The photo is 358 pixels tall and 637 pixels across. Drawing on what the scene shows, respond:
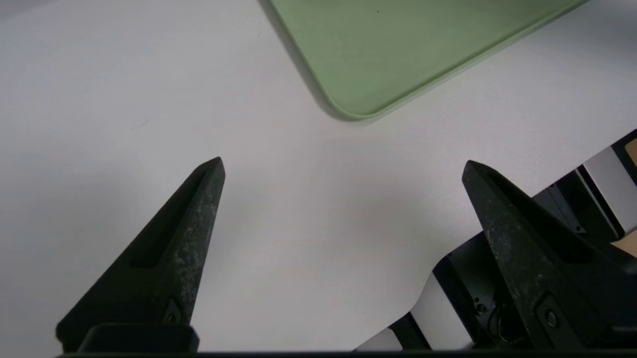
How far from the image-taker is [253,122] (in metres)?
0.28

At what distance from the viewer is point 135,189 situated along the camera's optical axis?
265 mm

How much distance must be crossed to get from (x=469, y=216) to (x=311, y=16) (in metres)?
0.23

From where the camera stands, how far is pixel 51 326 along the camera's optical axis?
0.819ft

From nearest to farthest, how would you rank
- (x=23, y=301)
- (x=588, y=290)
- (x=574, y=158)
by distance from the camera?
(x=588, y=290)
(x=23, y=301)
(x=574, y=158)

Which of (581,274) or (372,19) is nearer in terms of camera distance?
(581,274)

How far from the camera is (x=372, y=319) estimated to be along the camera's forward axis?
0.28 m

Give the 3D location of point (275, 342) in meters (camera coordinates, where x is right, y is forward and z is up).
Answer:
(-0.035, 0.269, -0.136)

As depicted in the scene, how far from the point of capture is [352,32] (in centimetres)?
29.5

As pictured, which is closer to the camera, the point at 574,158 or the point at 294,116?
the point at 294,116

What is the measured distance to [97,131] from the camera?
265 millimetres

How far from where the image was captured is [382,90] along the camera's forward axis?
29.5 cm

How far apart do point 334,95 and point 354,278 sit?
164 mm

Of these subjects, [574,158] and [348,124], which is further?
[574,158]

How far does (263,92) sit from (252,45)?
44 millimetres

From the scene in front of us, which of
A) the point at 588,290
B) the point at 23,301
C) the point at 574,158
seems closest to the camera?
the point at 588,290

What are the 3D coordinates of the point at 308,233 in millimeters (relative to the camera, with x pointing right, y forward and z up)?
(-8, 279, -45)

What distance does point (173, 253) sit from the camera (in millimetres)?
79

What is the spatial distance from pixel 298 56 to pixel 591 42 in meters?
0.30

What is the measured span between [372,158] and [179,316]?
23.2 cm

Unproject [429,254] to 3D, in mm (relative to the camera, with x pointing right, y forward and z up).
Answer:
(101, 291, -67)

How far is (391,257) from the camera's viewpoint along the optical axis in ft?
0.94

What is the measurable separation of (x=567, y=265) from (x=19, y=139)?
35.6 centimetres
